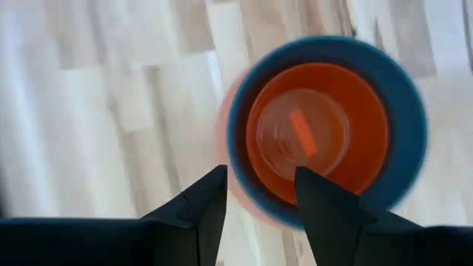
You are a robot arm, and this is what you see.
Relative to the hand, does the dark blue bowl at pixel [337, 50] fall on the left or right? right
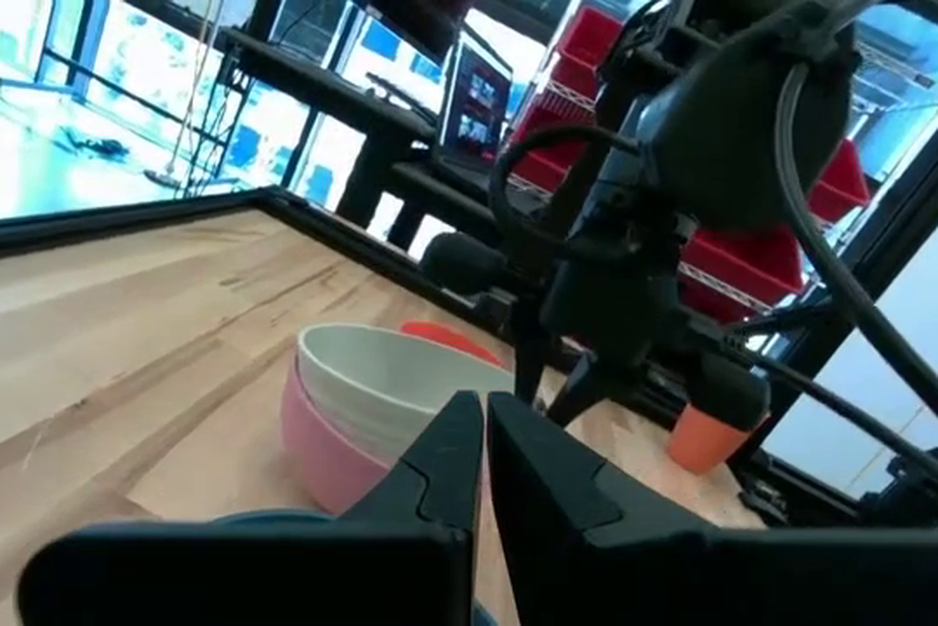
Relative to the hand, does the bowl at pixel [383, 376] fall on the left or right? left
